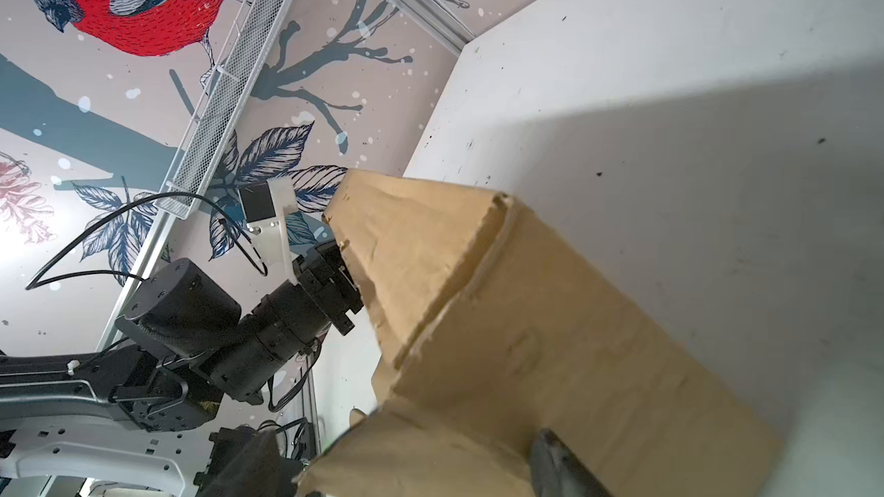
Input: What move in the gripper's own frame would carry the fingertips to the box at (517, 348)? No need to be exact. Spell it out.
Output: right: three centimetres; up: three centimetres; forward: one centimetre
